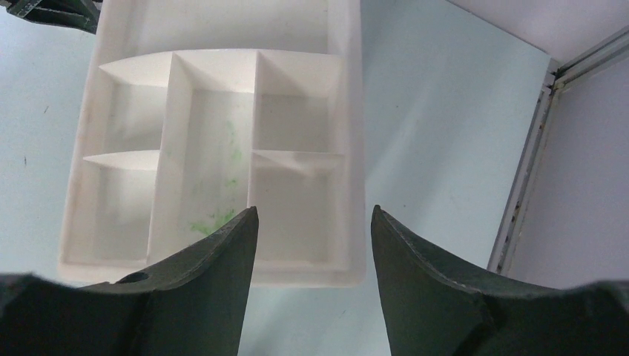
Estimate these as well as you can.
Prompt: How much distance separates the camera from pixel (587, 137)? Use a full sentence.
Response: The z-distance from the camera to pixel (587, 137) is 0.481 metres.

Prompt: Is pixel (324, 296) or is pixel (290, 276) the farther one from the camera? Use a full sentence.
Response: Of pixel (324, 296) and pixel (290, 276), the more remote from the camera is pixel (324, 296).

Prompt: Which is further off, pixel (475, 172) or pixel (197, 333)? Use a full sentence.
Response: Between pixel (475, 172) and pixel (197, 333), the more distant from the lens is pixel (475, 172).

